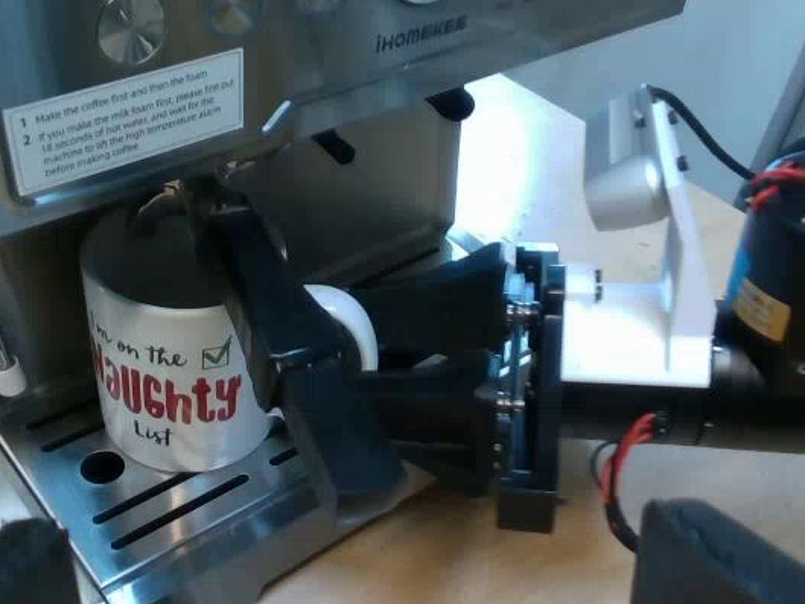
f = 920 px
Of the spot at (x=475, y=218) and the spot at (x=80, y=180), the spot at (x=80, y=180) is higher.
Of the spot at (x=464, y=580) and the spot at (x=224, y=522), the spot at (x=464, y=580) is lower.
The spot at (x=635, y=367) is 147 millimeters above the tabletop.
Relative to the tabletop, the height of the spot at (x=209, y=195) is 199 millimeters.
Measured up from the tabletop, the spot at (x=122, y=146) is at 241 millimeters.
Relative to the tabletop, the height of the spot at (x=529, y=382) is 144 millimeters.
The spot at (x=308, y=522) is 45 millimeters above the tabletop.
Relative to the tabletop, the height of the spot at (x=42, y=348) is 85 millimeters.
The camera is 373 millimeters above the tabletop.
